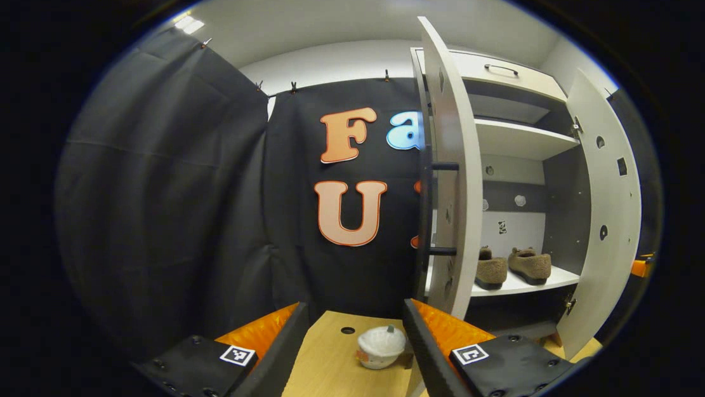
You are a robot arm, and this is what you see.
Prompt: Tell me how far into the scene the shoe cabinet at (520, 146) sits, measured from the camera.
Response: about 498 mm

Prompt: Depth-wise, which is further back, pixel (485, 93) or the small white lidded pot at (381, 347)?
Response: pixel (485, 93)

Prompt: Report the depth difference of pixel (393, 300) with respect to the low shelf at (520, 284).
Response: about 513 mm

